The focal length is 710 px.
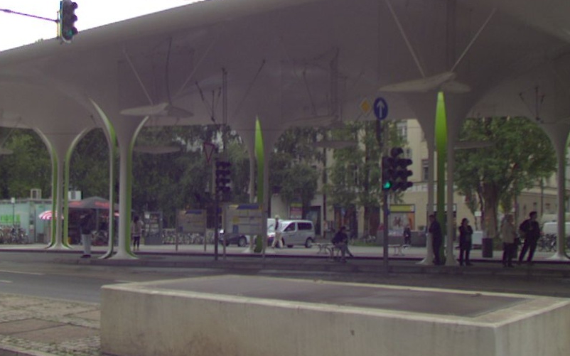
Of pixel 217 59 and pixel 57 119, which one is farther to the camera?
pixel 57 119

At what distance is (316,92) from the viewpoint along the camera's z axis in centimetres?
3020

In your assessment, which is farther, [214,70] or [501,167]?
[501,167]

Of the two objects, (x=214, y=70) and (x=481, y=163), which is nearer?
(x=214, y=70)

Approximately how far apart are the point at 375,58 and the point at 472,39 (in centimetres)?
320

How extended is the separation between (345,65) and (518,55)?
5338 millimetres

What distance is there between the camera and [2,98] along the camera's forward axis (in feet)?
101

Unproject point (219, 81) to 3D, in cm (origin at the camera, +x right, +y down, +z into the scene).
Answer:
(-245, -349, 2627)

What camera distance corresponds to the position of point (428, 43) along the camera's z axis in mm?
22398

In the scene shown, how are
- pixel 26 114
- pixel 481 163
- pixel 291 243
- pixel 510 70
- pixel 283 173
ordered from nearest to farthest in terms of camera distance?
pixel 510 70 < pixel 26 114 < pixel 291 243 < pixel 481 163 < pixel 283 173

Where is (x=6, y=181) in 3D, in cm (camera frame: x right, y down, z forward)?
(-2934, 30, 7161)

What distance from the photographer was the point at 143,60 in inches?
877

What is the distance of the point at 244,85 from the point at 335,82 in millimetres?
3524

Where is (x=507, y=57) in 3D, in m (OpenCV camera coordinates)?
(6.74, -3.57, 23.16)

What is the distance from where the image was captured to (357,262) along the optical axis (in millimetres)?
25729

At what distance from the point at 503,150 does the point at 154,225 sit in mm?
24087

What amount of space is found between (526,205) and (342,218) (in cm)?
1741

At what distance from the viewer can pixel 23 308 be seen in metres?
9.39

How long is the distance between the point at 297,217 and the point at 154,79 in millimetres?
37814

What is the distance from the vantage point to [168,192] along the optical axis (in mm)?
68933

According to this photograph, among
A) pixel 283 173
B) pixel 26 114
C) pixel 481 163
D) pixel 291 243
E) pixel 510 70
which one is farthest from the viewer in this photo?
pixel 283 173

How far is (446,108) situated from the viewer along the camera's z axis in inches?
1036

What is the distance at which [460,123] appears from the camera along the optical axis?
25121 millimetres
